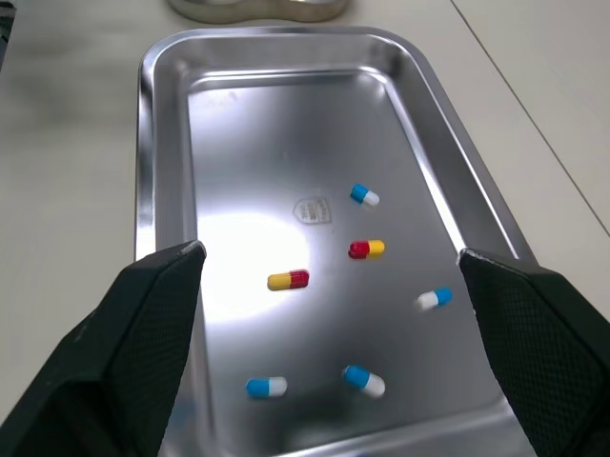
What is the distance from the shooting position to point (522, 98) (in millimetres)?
304

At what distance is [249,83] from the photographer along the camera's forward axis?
276mm

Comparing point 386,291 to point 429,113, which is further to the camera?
point 429,113

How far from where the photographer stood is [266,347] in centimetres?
18.6

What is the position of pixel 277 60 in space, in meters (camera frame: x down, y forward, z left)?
(-0.132, 0.280, 0.019)

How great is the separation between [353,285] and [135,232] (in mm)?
118

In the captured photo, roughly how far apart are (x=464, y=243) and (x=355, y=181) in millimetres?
79

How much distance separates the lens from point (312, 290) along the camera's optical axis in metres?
0.204

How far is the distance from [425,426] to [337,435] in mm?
44

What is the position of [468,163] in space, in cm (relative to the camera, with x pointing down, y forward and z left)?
(-4.4, 23.1, -10.4)

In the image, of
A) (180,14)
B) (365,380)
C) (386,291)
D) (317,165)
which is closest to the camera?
(365,380)

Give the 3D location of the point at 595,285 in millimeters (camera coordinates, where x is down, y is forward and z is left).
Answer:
(32, 226, -183)

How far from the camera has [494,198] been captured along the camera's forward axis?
0.715ft

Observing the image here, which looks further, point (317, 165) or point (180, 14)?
point (180, 14)

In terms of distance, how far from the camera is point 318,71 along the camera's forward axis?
28.8 centimetres

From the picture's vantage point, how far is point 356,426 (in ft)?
0.574

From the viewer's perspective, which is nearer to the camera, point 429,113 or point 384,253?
point 384,253

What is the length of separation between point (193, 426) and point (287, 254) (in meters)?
0.097

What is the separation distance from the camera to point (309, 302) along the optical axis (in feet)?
0.657

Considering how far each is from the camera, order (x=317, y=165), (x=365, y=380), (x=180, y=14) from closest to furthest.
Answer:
(x=365, y=380) < (x=317, y=165) < (x=180, y=14)

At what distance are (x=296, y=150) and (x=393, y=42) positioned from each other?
11.9 centimetres

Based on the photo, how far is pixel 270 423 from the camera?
6.73 inches

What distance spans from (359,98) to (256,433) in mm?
235
